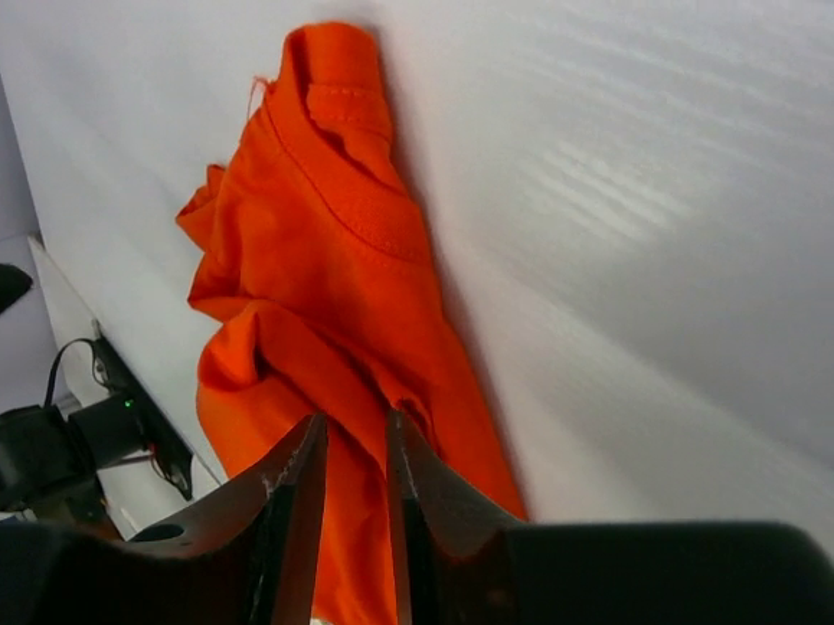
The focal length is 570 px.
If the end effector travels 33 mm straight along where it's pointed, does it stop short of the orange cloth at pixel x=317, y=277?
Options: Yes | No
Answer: Yes
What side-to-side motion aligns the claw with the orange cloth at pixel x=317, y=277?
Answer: left: 1.6 cm
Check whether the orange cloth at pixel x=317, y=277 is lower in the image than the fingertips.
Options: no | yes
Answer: no
